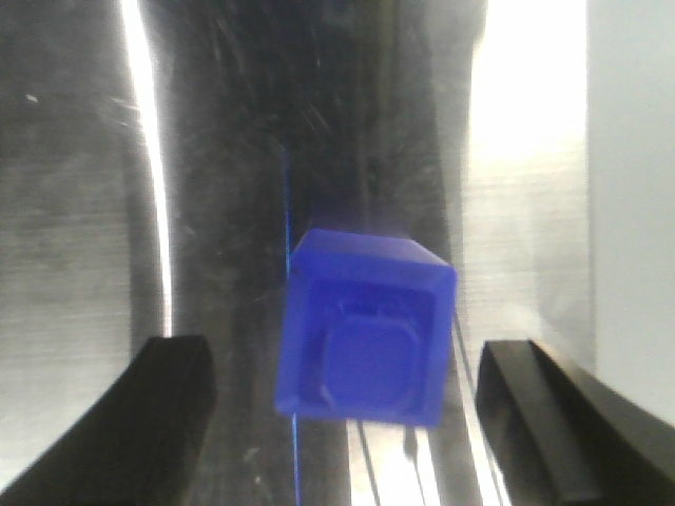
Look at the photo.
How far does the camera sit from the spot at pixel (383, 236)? ~8in
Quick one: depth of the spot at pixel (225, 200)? ~8in
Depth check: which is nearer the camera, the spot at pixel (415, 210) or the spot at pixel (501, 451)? the spot at pixel (501, 451)
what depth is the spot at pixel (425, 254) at ~7in
